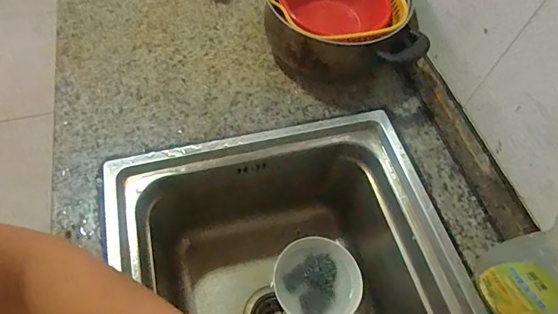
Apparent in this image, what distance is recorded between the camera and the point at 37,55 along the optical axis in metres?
1.844

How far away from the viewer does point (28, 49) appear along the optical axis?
1.854m

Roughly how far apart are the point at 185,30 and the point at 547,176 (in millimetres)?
608

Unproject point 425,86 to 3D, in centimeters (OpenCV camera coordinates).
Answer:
(23.8, -11.6, 68.1)

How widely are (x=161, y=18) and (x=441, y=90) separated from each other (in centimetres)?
52.2

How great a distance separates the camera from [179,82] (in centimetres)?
68.6

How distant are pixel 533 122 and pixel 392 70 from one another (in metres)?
0.260

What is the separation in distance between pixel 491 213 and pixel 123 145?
54.2 centimetres

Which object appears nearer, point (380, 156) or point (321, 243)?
point (380, 156)

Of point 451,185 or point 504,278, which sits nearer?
point 504,278

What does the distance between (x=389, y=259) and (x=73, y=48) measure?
0.700 meters

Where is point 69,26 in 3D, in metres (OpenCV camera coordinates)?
(-0.399, -0.249, 0.745)

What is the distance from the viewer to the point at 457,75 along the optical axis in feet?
2.062

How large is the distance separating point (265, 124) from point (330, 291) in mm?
305

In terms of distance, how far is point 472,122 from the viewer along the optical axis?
24.12 inches

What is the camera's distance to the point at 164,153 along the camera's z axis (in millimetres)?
606

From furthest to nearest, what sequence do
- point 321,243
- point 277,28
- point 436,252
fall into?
1. point 321,243
2. point 277,28
3. point 436,252

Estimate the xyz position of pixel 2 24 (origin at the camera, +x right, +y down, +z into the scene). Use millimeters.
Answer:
(-1286, -614, 1800)

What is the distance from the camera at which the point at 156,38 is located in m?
0.740

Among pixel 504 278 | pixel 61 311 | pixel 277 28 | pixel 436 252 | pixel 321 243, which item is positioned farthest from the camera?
pixel 321 243

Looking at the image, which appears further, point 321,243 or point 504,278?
point 321,243

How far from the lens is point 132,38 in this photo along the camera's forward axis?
73.5 centimetres

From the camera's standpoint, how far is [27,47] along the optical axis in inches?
72.85
